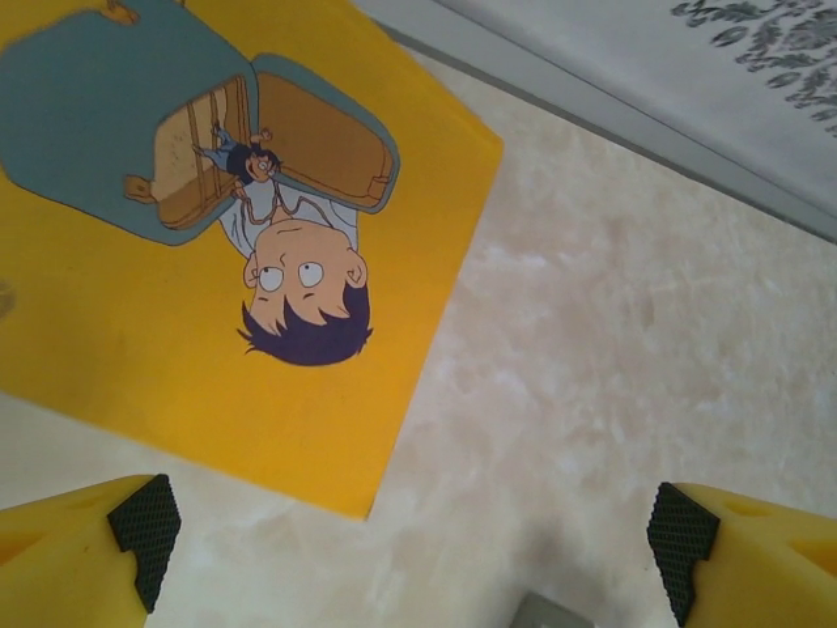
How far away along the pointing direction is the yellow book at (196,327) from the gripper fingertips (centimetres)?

5.0 centimetres in the pointing direction.

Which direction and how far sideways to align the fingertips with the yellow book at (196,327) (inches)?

It comes to 2.3 inches left.

